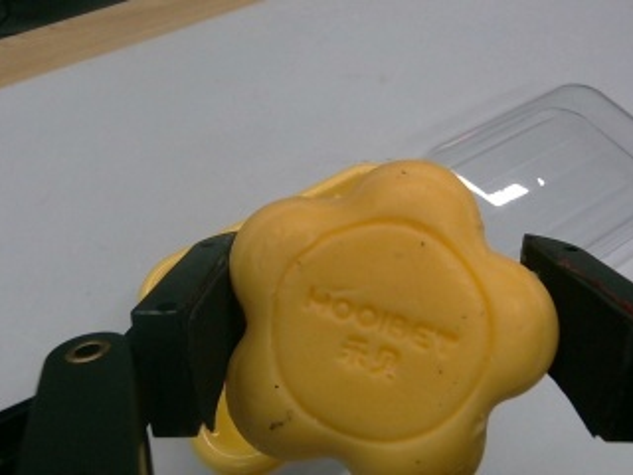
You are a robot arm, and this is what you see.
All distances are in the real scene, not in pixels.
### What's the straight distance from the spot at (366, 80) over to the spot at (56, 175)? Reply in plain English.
A straight line from the spot at (366, 80) to the spot at (56, 175) would be 19.8 cm long.

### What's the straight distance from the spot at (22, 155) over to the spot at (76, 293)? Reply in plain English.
A straight line from the spot at (22, 155) to the spot at (76, 293) would be 10.6 cm long.

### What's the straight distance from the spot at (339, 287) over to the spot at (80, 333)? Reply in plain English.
A straight line from the spot at (339, 287) to the spot at (80, 333) would be 18.1 cm long.

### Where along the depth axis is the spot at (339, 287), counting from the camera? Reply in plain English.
The distance between the camera and the spot at (339, 287) comes out to 7.0 cm.

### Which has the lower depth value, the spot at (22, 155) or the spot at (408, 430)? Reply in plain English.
For the spot at (22, 155) versus the spot at (408, 430), closer to the camera is the spot at (408, 430).

